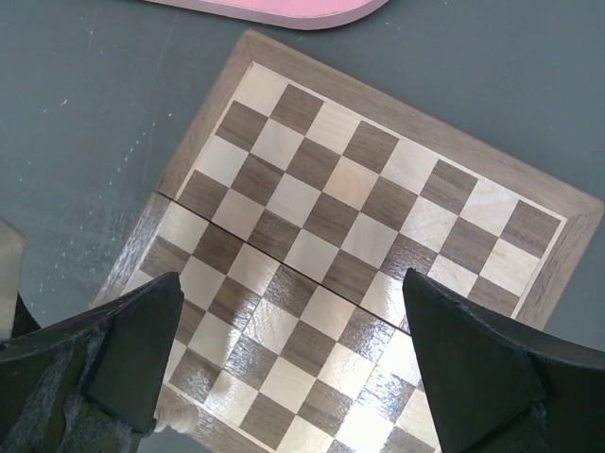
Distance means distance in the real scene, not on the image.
the point at <71, 88> / the point at <325, 238> distance: 0.261 metres.
closer to camera (the point at <7, 148> vs the point at <379, 253>): The point at <379, 253>.
deeper of the point at <70, 373> and the point at <413, 295>: The point at <413, 295>.
